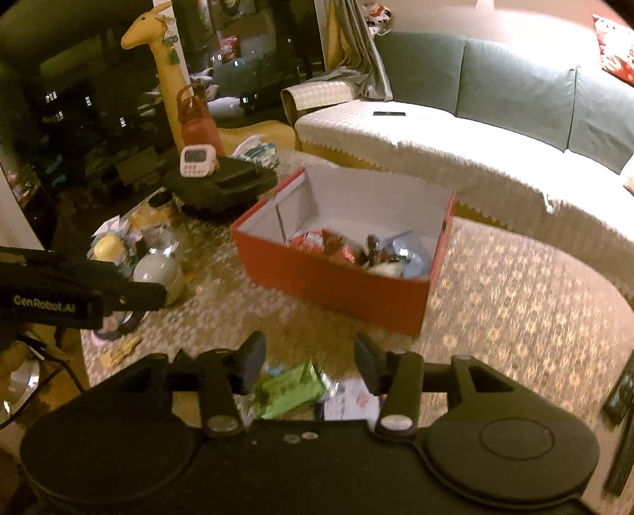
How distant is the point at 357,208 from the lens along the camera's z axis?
532 mm

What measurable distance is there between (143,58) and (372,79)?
2362 millimetres

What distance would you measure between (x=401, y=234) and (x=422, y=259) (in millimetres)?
56

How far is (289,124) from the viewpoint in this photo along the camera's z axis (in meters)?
1.644

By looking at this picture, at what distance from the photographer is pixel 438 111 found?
4.393ft

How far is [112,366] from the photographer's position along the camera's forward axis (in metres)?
0.383

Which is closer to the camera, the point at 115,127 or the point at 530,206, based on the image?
the point at 530,206

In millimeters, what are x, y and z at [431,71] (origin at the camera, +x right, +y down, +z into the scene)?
(682, -1115, 1286)

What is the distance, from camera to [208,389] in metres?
0.070

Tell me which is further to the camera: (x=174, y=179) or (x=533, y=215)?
(x=533, y=215)

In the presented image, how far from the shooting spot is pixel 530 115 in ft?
3.249

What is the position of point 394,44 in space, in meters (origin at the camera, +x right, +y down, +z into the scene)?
(0.512, -1.363, 1.357)

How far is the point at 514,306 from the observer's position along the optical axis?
1.194 feet

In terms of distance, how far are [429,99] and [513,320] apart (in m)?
1.516

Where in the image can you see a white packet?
(351, 402)

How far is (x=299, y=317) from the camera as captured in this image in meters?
0.419

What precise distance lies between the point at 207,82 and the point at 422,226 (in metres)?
3.759

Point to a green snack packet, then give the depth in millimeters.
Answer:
(289,390), 305 millimeters

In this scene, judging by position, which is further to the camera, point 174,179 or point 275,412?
point 174,179

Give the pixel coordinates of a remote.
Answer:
(620, 392)
